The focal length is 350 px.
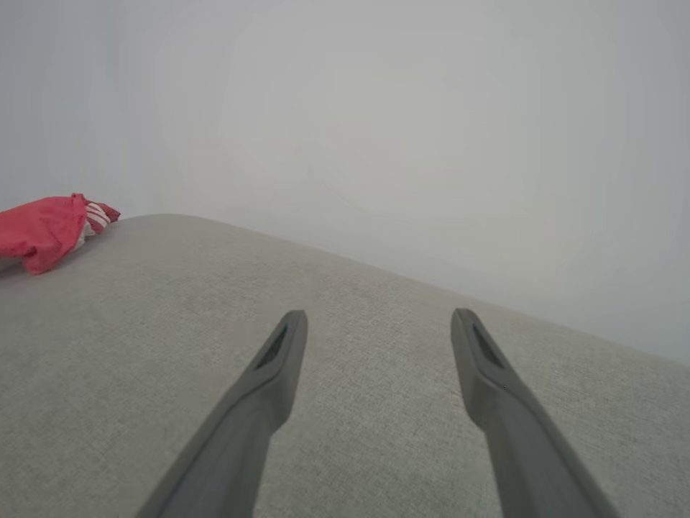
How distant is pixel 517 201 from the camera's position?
42.1 centimetres

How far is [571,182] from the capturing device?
381 millimetres

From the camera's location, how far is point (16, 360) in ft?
0.86

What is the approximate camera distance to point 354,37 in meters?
0.46

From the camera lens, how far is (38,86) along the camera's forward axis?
763mm

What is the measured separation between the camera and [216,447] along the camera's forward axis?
0.07 metres

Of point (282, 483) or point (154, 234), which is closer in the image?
point (282, 483)

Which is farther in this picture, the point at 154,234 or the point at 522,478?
the point at 154,234

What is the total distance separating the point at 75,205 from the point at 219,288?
0.860 ft

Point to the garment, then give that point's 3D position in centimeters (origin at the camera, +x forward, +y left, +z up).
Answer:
(4, 233), at (38.3, 35.0, 2.6)

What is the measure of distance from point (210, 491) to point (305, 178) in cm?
55.8

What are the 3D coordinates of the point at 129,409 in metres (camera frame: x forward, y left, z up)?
(0.216, 0.130, -0.091)

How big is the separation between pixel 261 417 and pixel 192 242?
41.6 cm

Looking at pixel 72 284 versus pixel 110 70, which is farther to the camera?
pixel 110 70

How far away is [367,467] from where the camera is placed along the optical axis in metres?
0.17

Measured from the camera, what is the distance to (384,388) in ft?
0.72

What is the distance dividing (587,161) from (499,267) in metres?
0.16

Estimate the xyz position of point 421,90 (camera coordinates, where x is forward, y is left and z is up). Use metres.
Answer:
(0.436, -0.093, 0.202)
